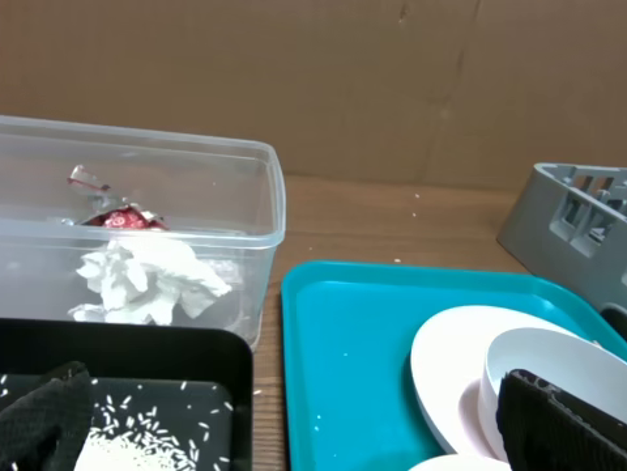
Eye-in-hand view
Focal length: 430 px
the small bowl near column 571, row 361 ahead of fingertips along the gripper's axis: 6in
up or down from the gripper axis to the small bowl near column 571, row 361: down
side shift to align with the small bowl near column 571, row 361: 8in to the right
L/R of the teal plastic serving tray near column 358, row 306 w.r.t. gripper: right
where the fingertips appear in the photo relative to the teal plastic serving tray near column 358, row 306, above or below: below
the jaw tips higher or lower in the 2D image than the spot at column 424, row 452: higher
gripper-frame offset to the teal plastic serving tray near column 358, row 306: 2in to the right, 6in down and 10in forward
